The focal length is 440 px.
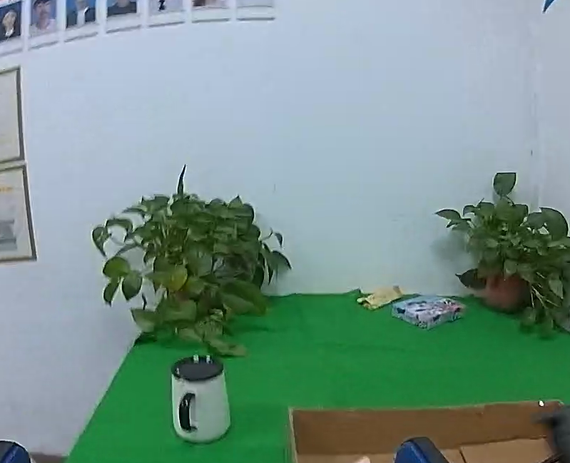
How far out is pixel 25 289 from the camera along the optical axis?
134.8 cm

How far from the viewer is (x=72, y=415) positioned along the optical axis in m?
1.435

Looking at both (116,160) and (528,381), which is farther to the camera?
(116,160)

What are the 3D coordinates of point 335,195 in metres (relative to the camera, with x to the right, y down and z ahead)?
(0.163, -0.118, 1.400)

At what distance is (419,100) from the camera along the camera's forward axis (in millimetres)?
1372

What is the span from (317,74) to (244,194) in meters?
0.452

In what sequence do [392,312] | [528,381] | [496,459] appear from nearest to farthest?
[496,459] < [528,381] < [392,312]

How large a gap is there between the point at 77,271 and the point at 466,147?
4.562 feet

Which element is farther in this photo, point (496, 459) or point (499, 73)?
point (499, 73)

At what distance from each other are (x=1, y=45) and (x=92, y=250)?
2.709 ft

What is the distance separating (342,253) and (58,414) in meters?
1.230

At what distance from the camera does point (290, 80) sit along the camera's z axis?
1.330m

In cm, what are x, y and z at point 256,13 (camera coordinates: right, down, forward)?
(-6.3, -70.3, 128.4)

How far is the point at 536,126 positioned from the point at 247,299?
3.869 feet

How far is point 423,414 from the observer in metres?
0.617

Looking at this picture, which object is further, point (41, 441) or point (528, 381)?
point (41, 441)

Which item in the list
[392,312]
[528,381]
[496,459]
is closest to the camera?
[496,459]

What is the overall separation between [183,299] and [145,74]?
72.8 centimetres

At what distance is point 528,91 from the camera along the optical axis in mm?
1385

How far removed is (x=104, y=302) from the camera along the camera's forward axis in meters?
1.381

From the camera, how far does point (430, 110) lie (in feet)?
4.527

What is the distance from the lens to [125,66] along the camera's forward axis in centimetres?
127.3

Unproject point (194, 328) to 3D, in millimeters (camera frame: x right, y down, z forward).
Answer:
(-224, 241, 1058)
